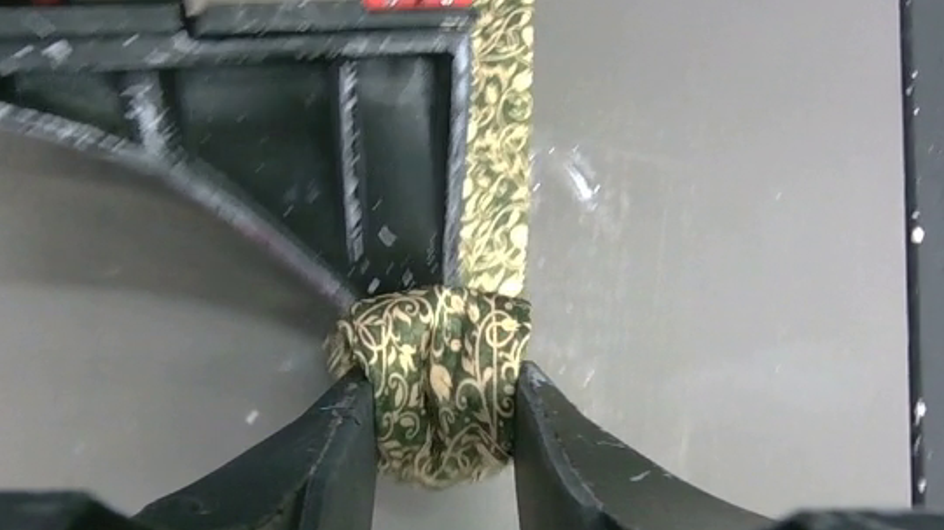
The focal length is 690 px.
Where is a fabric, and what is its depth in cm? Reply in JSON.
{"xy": [439, 350], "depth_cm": 14.0}
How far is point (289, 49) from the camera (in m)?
0.123
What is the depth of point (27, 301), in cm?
17.8
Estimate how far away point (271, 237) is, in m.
0.148
